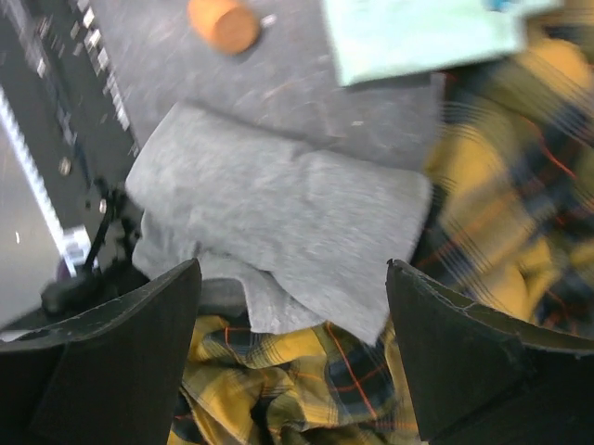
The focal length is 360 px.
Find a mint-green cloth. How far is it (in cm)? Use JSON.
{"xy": [382, 39], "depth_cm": 27.0}
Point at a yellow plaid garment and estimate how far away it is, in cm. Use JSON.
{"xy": [508, 240], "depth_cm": 26.3}
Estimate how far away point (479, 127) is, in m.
0.26
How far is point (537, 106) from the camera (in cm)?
25.9
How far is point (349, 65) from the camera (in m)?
0.28
